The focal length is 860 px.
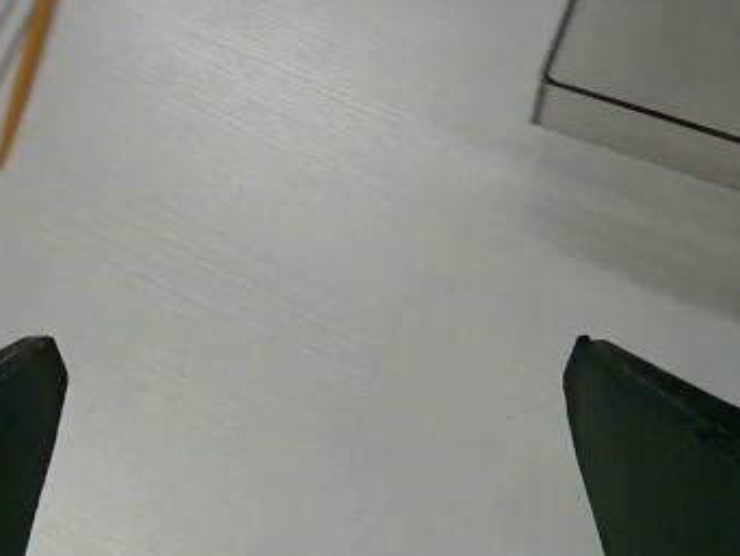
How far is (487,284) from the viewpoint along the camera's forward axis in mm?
432

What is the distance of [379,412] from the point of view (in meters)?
0.43

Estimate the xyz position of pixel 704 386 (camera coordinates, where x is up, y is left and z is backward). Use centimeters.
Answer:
(-5.1, -15.9, -42.2)

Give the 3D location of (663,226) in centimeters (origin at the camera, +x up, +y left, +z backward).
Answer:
(2.6, -14.3, -42.8)

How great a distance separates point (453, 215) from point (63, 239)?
8.15 inches

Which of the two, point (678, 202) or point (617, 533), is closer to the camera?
point (617, 533)

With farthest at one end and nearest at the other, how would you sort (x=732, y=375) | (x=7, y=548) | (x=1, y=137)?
(x=1, y=137) → (x=732, y=375) → (x=7, y=548)

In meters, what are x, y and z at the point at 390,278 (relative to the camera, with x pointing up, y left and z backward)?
(0.000, -0.010, -0.435)

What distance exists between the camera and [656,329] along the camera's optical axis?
1.393 ft

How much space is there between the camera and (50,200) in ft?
1.48

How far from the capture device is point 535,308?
42.9 centimetres

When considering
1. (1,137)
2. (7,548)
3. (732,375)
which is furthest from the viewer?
(1,137)

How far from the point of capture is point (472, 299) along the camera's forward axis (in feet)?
1.42

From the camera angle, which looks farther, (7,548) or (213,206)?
(213,206)

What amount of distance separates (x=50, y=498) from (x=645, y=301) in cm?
31.7

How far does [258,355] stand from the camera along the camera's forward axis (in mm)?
436

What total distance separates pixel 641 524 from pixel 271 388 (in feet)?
1.08

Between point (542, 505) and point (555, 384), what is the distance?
58 millimetres

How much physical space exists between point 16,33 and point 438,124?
24.1 cm

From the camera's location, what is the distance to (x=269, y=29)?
450 mm

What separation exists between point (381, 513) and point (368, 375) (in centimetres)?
6.8

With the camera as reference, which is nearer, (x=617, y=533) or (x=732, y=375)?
(x=617, y=533)

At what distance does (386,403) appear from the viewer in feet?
1.41
